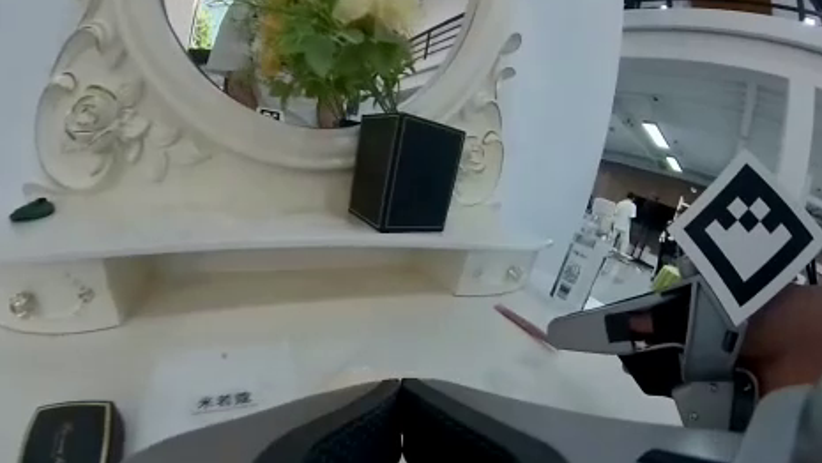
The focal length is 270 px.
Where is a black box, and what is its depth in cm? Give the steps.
Location: (407, 165)
Endpoints: (391, 230), (415, 118)
Size in pixels = √((415 − 391)² + (230 − 118)²) = 115 px
Actual size ≈ 11.3 cm
Depth = focal length × actual size ÷ size in pixels = 270 × 11.3 ÷ 115 = 26.5 cm
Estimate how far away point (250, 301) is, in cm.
26.8
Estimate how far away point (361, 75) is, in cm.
22.0
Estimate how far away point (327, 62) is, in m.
0.155
